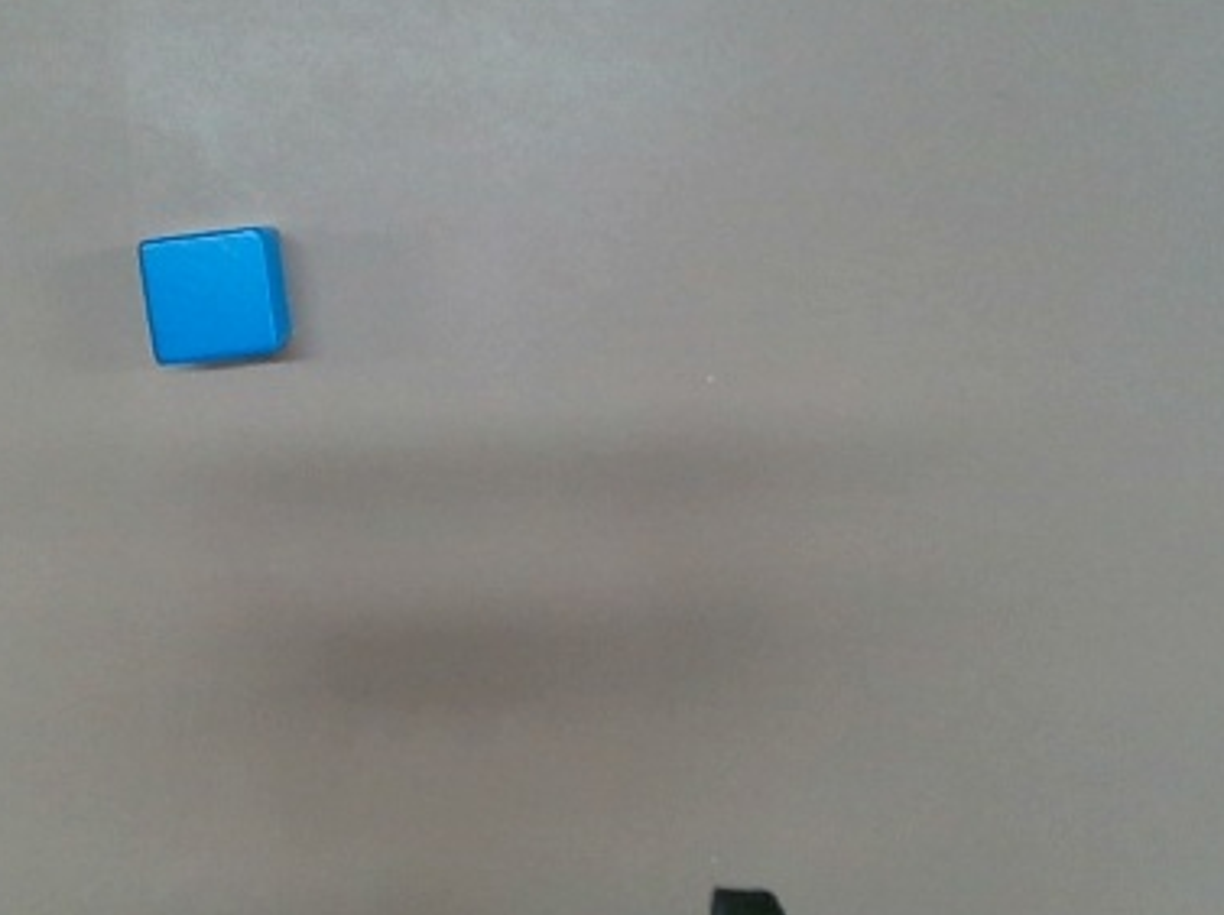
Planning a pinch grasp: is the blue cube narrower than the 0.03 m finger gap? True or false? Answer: False.
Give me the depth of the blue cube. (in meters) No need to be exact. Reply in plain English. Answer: I'd say 0.50 m.
